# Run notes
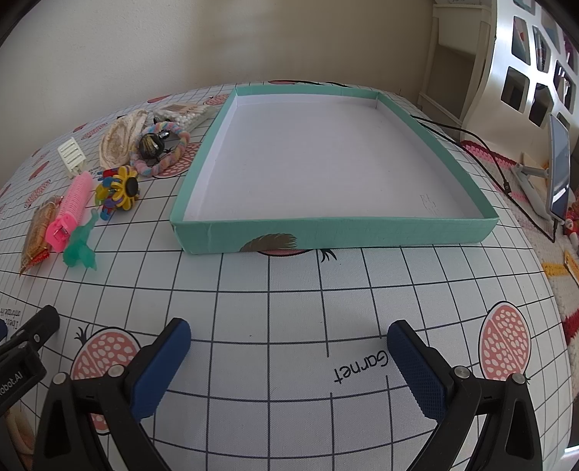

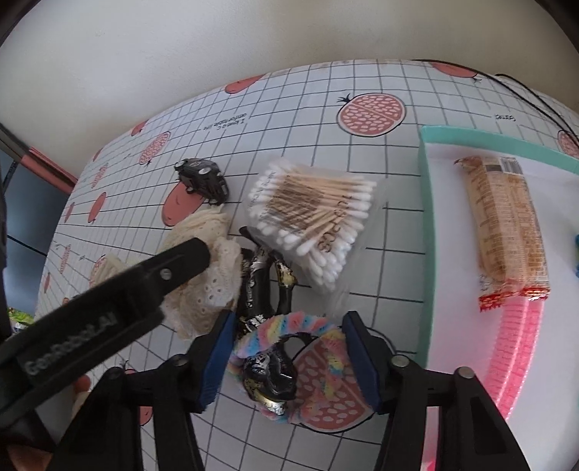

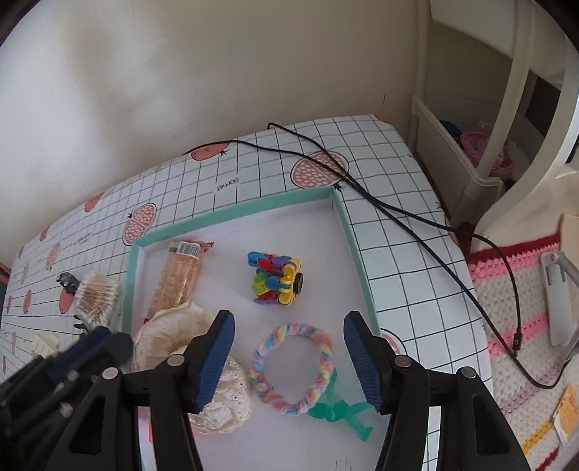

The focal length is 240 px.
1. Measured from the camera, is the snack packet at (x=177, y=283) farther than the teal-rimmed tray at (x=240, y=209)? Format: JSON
{"value": false}
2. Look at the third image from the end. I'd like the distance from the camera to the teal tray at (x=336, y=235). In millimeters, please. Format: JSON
{"value_mm": 133}
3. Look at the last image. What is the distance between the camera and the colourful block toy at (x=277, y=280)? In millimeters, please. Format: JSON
{"value_mm": 167}
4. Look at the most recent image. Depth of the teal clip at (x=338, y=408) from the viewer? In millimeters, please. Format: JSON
{"value_mm": 130}
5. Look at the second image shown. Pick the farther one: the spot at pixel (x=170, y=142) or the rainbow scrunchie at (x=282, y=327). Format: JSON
{"value": "spot at pixel (x=170, y=142)"}
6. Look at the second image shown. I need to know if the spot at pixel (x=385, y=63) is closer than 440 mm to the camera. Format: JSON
{"value": true}
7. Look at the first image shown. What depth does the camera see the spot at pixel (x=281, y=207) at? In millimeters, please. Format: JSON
{"value_mm": 167}
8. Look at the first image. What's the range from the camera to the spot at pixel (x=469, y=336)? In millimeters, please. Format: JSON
{"value_mm": 105}
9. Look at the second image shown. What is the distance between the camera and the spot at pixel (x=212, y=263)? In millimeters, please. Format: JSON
{"value_mm": 113}
